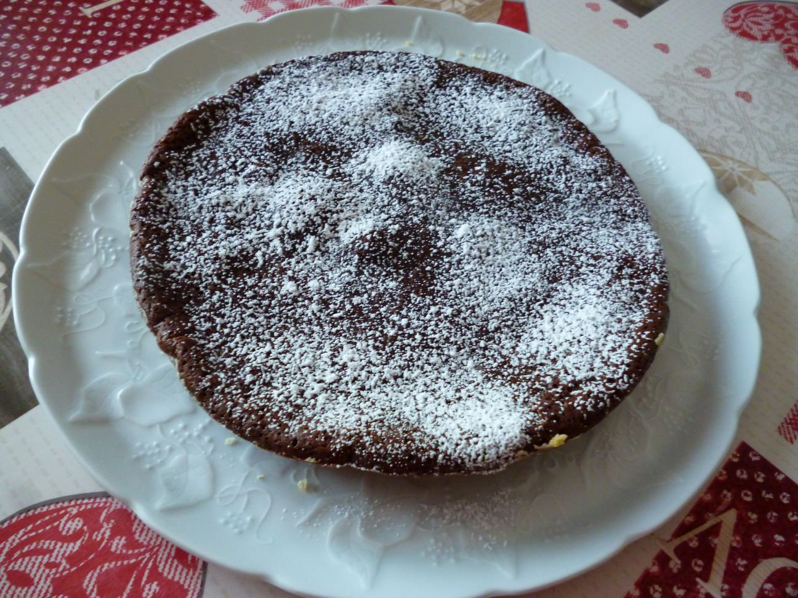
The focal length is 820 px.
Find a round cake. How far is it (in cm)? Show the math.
Position in the image: (398, 263)
Endpoints: (131, 219), (665, 315)
Apparent size = sqrt((665 - 131)**2 + (315 - 219)**2) = 543 px
Physical size ~ 23.0 cm
Distance = focal length * physical size / apparent size = 820 * 23.0 / 543 = 34.7 cm
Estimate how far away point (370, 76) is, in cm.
40.5
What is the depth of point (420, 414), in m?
0.315
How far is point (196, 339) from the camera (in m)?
0.324
